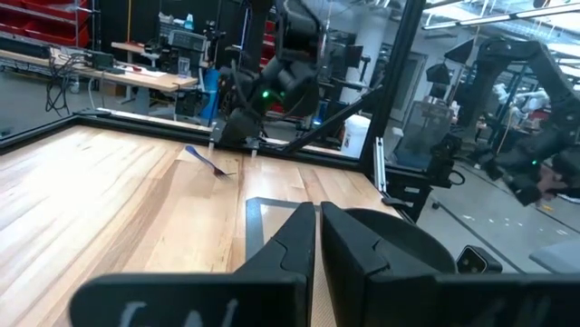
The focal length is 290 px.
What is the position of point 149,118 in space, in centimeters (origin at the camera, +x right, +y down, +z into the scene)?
(-39.1, -13.0, 80.2)

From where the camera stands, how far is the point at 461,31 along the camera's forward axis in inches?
175.75

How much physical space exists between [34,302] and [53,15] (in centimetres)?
460.0

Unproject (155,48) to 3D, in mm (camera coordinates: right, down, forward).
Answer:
(-1267, -1083, 2691)

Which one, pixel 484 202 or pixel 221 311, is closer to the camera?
pixel 221 311

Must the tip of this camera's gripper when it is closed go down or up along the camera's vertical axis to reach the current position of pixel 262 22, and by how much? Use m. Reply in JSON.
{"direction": "up", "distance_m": 0.333}

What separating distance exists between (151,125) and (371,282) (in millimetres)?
798

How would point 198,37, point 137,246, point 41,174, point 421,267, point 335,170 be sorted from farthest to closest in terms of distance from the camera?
point 198,37 → point 335,170 → point 41,174 → point 137,246 → point 421,267

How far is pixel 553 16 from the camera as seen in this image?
3915mm

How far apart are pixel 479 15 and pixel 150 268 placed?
5578 mm

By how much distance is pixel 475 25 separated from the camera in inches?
174.27

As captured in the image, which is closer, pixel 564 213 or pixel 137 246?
pixel 137 246

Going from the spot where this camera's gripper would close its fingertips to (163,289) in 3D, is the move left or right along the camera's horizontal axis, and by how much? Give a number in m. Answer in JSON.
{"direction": "left", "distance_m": 0.025}

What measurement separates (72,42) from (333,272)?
4.72 meters

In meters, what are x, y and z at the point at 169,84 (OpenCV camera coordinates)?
(-0.775, -0.508, 1.833)

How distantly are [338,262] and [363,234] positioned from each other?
0.037 feet

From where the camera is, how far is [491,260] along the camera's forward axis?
40.6 centimetres

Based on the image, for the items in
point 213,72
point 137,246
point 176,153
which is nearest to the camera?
point 137,246

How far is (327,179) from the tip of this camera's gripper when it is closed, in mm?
612

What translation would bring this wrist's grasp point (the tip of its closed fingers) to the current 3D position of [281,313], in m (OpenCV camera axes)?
(-0.011, -0.002, -0.075)

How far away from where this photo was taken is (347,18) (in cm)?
432.3

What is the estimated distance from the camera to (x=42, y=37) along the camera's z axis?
353.1cm

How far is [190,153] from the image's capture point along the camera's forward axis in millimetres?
665

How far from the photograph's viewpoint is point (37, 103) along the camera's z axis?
3.13m

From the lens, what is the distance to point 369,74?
4152mm

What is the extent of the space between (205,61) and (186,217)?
3.57 metres

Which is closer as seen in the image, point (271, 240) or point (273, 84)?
point (271, 240)
